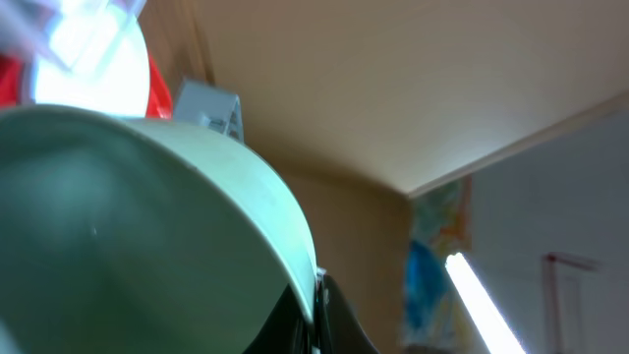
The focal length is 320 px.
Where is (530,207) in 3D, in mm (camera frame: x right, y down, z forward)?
(1719, 238, 2528)

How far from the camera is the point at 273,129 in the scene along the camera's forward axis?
0.920 m

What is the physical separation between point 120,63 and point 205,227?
33.7 centimetres

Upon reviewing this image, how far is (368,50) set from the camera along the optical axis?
1.881 ft

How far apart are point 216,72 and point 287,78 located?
16.9 centimetres

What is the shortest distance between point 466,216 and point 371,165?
89.93 inches

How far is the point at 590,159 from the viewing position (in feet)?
7.366

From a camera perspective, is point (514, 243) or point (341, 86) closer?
point (341, 86)

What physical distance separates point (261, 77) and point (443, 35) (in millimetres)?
382

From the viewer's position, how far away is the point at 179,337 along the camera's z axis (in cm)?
13.4

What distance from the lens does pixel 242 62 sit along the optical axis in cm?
67.8

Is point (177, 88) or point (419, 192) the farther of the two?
point (419, 192)

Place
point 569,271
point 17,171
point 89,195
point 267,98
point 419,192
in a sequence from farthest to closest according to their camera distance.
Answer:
point 569,271
point 419,192
point 267,98
point 89,195
point 17,171

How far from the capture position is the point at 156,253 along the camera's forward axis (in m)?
0.138

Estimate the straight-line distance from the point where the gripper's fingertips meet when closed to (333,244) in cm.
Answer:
108.9

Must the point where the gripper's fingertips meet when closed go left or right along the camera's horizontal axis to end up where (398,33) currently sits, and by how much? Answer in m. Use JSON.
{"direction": "right", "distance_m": 0.138}

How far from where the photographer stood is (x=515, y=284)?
2530mm

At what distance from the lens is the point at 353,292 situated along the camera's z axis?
1.125m

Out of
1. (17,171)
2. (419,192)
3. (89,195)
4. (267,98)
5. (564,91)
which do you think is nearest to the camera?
(17,171)

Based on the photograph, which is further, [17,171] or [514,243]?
[514,243]

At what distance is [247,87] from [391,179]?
1.877ft

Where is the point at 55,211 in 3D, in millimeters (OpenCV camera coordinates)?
(-93, 12, 113)

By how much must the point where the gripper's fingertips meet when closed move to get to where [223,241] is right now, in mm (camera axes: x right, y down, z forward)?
(-38, -7, 39)

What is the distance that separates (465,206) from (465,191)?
141mm

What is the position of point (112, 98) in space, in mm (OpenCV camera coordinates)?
(-241, -94, 375)

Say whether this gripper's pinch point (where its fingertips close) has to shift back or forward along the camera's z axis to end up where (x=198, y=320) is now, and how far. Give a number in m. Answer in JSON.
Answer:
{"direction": "forward", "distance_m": 0.044}

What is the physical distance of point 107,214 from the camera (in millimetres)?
127
